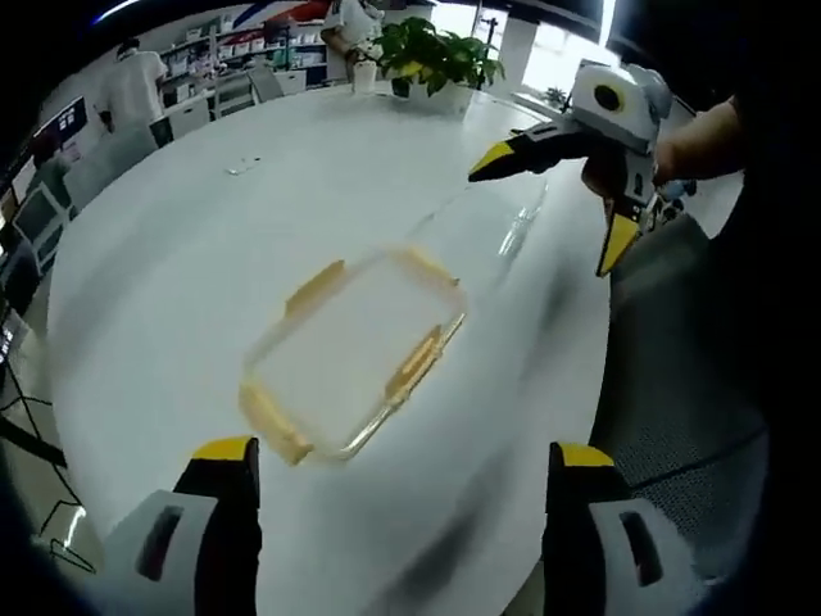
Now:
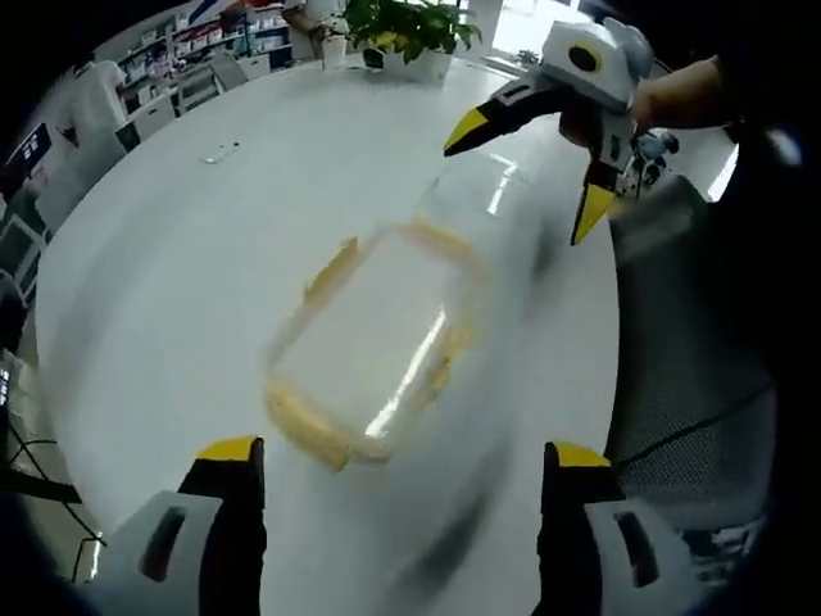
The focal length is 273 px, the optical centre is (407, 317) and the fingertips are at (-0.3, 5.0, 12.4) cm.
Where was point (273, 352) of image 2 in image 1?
[253, 355]
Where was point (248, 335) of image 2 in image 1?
[236, 337]
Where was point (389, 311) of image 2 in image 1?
[368, 329]
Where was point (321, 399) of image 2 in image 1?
[291, 400]
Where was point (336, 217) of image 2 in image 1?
[343, 238]
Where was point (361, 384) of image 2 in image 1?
[332, 395]
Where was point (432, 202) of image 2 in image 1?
[426, 234]
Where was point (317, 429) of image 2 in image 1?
[283, 426]
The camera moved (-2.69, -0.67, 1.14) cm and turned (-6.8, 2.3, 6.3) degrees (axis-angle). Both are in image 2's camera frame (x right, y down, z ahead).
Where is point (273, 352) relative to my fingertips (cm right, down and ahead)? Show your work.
In image 1: (253, 355)
Lens distortion: too large to triangulate
Depth ≈ 17.7 cm
Right of the camera ≈ -9.5 cm
Down from the camera ≈ 2.5 cm
Offset = (right, down, depth) − fingertips = (-9.5, 2.5, 17.7) − (-0.3, 5.0, 12.4) = (-9.2, -2.5, 5.3) cm
Between the fingers? no
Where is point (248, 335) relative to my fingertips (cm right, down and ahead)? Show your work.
In image 1: (236, 337)
Lens distortion: too large to triangulate
Depth ≈ 18.0 cm
Right of the camera ≈ -12.0 cm
Down from the camera ≈ 1.4 cm
Offset = (right, down, depth) − fingertips = (-12.0, 1.4, 18.0) − (-0.3, 5.0, 12.4) = (-11.7, -3.6, 5.6) cm
Between the fingers? no
